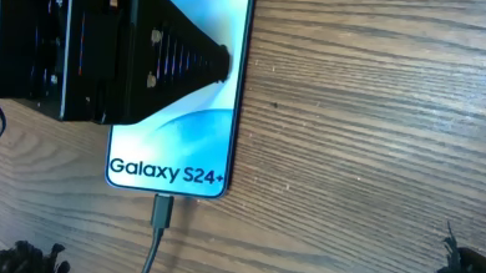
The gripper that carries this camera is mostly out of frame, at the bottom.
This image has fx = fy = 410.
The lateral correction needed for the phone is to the left.
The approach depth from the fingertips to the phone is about 15.3 centimetres.
